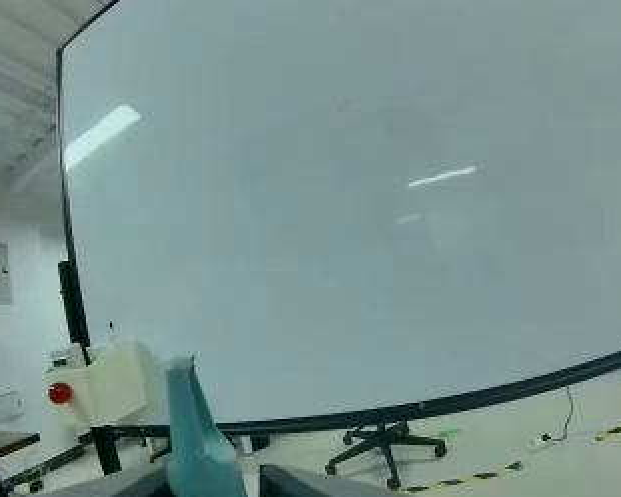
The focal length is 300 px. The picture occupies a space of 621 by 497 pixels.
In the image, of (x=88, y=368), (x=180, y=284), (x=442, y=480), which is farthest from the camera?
(x=442, y=480)

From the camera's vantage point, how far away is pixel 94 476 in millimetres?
1427

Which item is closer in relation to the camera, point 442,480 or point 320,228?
point 320,228

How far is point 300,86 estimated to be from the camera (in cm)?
37.8

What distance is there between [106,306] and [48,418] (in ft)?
8.557

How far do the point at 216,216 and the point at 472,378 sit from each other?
1.154 ft

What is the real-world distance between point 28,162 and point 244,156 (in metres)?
2.911

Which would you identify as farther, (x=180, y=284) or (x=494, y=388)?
(x=180, y=284)

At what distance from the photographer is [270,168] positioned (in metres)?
0.370

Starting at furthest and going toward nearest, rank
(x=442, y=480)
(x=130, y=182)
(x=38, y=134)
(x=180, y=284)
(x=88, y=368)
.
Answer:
1. (x=38, y=134)
2. (x=442, y=480)
3. (x=130, y=182)
4. (x=180, y=284)
5. (x=88, y=368)

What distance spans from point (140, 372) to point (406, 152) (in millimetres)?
445

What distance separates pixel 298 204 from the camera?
35.9 cm

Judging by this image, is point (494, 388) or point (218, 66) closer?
point (494, 388)

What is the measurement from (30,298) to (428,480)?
325.3 centimetres

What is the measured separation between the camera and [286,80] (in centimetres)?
38.2

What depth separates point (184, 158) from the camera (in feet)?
1.289

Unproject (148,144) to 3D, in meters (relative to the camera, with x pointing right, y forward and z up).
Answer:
(-0.230, 0.408, 0.166)

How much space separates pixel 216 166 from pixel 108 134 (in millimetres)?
228

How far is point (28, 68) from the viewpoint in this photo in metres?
1.352

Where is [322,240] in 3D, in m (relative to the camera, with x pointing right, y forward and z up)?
(0.014, 0.349, 0.009)

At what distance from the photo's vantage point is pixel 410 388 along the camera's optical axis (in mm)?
313

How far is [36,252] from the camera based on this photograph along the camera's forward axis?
7.018 feet

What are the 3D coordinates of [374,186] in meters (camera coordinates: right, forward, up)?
(0.071, 0.348, 0.068)
